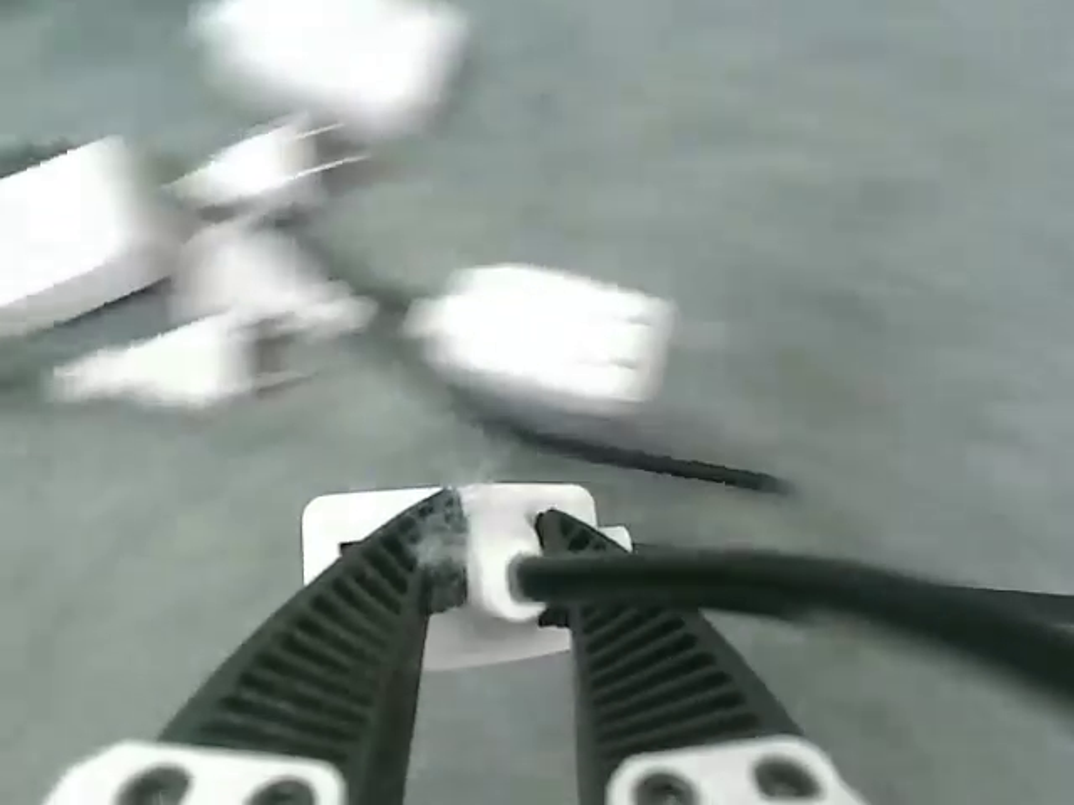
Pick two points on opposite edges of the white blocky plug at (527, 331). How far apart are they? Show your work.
True size ≈ 6.9 cm
Endpoints: (420, 304), (662, 366)
Size in pixels = sqrt((662 - 420)^2 + (366 - 304)^2) = 250 px
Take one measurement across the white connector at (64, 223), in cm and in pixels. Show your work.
True size ≈ 3.6 cm
Endpoints: (40, 165), (98, 306)
Size in pixels = sqrt((98 - 40)^2 + (306 - 165)^2) = 152 px
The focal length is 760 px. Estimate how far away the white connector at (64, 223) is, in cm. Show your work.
Distance from the camera = focal length * true size / size in pixels = 760 * 3.6 / 152 = 18.0 cm
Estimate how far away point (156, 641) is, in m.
0.183
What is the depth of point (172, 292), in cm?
20.1
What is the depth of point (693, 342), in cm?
21.6
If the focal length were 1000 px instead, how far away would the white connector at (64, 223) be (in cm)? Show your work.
Distance from the camera = focal length * true size / size in pixels = 1000 * 3.6 / 152 = 23.7 cm
